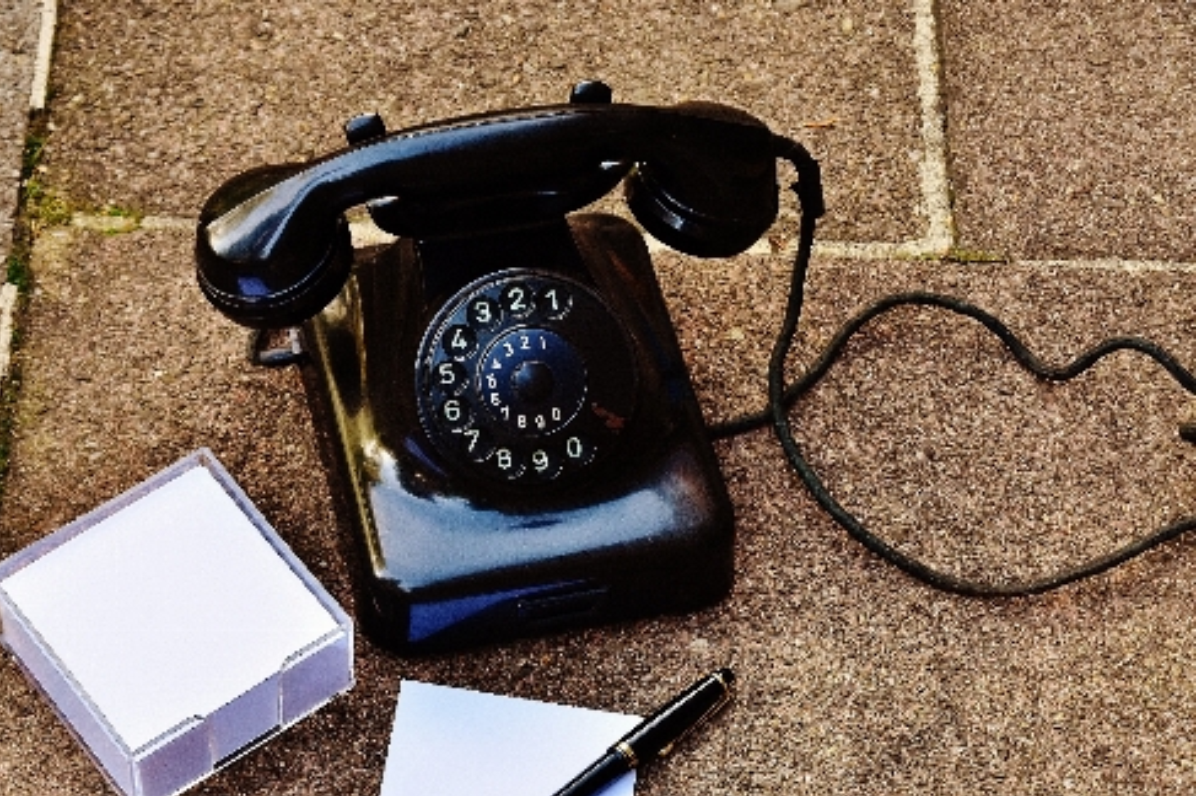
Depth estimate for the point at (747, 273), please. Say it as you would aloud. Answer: one hundred twenty-five centimetres
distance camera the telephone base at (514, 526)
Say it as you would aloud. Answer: one hundred eleven centimetres
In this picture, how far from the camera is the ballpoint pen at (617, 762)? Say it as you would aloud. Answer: one hundred twelve centimetres
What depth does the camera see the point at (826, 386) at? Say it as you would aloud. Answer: one hundred twenty-two centimetres
